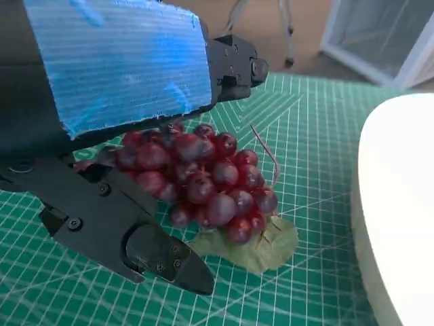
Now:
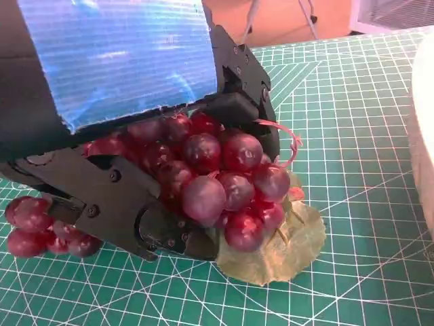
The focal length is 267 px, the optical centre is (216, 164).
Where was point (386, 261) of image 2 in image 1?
[325, 248]
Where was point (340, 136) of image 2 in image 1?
[308, 160]
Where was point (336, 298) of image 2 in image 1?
[292, 266]
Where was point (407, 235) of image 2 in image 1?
[340, 233]
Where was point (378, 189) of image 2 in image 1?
[328, 201]
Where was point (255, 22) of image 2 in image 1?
[236, 21]
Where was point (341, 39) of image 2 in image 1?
[319, 79]
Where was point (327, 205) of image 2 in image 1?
[294, 207]
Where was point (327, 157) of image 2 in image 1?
[298, 173]
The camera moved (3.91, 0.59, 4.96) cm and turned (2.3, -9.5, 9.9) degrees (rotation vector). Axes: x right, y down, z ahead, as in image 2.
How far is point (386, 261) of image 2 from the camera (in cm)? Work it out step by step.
Same point in image 1: (325, 248)
Lens distortion: small
Corrected for the turn = (325, 248) rotated by (-2.3, 9.5, -9.9) degrees = (398, 242)
Disparity in y = 242 - 261 = -19 px
Pixels from centre = 242 - 164 = 78 px
Depth = (focal length * move down - pixels from centre * move ahead) / disparity = (267 * 0.59 - 78 * 4.96) / (-19) = (157.53 - 386.88) / (-19) = -229.35 / (-19) = 12.1 cm
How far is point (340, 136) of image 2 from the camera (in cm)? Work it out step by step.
Same point in image 1: (308, 160)
Lens distortion: small
Corrected for the turn = (308, 160) rotated by (-2.3, 9.5, -9.9) degrees = (359, 150)
Disparity in x = 359 - 340 = 19 px
Pixels from centre = 359 - 216 = 143 px
Depth = (focal length * move right - pixels from centre * move ahead) / disparity = (267 * 3.91 - 143 * 4.96) / 19 = (1043.97 - 709.28) / 19 = 334.69 / 19 = 17.6 cm
